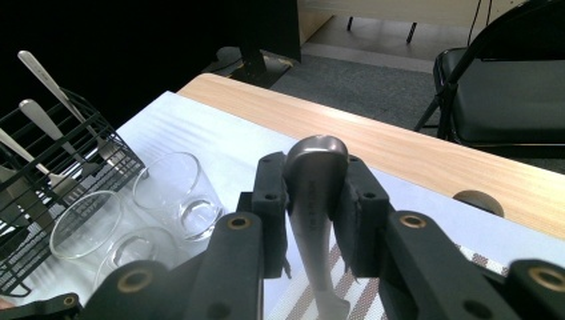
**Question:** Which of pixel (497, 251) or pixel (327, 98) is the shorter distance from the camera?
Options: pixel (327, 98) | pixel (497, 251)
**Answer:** pixel (497, 251)

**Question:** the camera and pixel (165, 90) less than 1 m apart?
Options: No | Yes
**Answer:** No

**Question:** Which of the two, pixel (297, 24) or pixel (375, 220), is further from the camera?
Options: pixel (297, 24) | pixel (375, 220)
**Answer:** pixel (297, 24)

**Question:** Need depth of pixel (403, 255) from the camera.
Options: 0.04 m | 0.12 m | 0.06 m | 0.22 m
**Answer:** 0.06 m

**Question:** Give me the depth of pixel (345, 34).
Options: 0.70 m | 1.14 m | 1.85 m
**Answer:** 1.85 m

